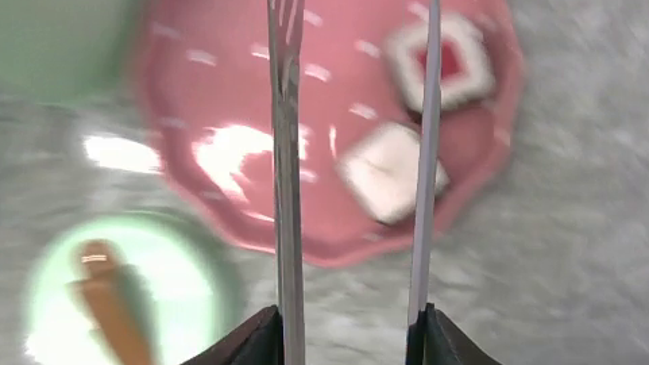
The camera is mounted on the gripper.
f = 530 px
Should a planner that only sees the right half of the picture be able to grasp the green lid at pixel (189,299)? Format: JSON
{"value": "no"}
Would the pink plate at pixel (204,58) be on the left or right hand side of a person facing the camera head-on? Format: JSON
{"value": "right"}
